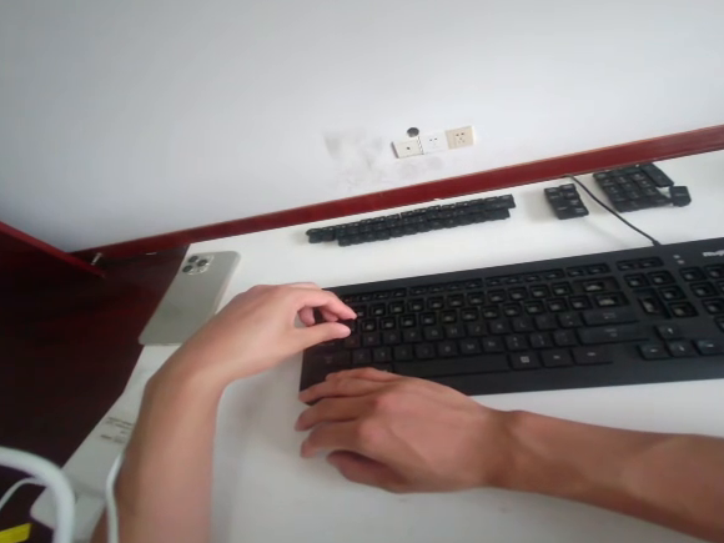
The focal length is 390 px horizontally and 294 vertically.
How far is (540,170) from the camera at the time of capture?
4.016 ft

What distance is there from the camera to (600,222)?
37.7cm

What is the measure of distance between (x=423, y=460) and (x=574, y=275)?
23.3 centimetres

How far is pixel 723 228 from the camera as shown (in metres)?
0.333

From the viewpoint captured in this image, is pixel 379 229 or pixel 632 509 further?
pixel 379 229

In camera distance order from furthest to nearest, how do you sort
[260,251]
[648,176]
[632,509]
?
[260,251] > [648,176] > [632,509]

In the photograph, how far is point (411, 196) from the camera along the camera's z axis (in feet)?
4.338

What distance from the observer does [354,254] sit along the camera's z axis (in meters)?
0.456

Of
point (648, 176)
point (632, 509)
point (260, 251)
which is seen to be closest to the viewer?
point (632, 509)

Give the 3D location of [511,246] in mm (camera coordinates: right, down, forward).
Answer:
(155, -34, 387)

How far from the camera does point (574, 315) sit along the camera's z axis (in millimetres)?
315

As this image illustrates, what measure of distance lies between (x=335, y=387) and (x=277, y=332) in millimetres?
75

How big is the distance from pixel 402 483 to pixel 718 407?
21.4 cm

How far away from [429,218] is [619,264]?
0.685 feet

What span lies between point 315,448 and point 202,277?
0.316 metres

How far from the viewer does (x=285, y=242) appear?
0.516 metres

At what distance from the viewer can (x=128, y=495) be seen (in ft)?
0.877

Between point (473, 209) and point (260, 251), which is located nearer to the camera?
point (473, 209)

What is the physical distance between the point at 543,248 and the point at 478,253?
65 millimetres

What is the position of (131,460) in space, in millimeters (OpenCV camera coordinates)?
(-145, 156, 273)

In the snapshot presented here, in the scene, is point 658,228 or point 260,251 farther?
point 260,251

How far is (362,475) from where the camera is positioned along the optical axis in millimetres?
291

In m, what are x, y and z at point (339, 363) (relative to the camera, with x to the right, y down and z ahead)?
(-0.019, 0.107, 0.361)
